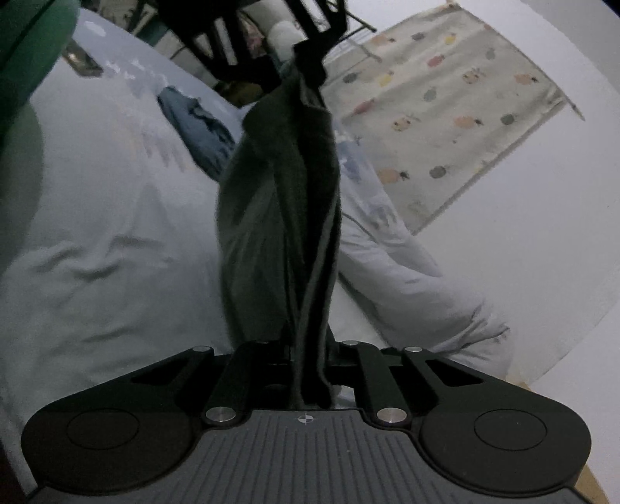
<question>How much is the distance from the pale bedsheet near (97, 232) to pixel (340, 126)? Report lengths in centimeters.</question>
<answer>110.8cm</answer>
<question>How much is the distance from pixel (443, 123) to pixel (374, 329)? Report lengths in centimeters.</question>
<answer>116.4cm</answer>
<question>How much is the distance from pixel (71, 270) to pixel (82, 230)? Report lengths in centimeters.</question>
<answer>4.6cm</answer>
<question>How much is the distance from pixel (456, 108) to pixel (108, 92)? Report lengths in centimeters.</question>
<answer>157.3cm</answer>
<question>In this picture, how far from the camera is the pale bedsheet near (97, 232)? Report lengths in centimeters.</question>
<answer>21.9cm</answer>
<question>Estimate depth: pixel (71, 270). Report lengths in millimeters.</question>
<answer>178mm</answer>
